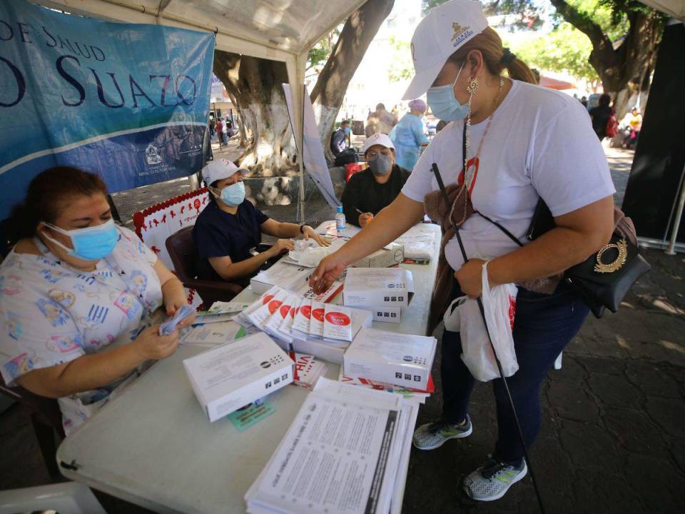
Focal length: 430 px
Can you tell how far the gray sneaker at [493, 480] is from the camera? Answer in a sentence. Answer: The distance from the camera to the gray sneaker at [493, 480] is 1242 mm.
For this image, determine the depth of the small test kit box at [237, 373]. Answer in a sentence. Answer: As far as I can tell, the small test kit box at [237, 373] is 862 mm from the camera.
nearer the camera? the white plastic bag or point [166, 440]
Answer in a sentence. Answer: Between the white plastic bag and point [166, 440], the one more in the foreground is point [166, 440].
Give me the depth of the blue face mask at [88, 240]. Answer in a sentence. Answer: The range from the camera to the blue face mask at [88, 240] is 999 mm.
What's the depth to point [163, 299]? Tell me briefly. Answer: The camera is separated from point [163, 299] by 1254 mm.
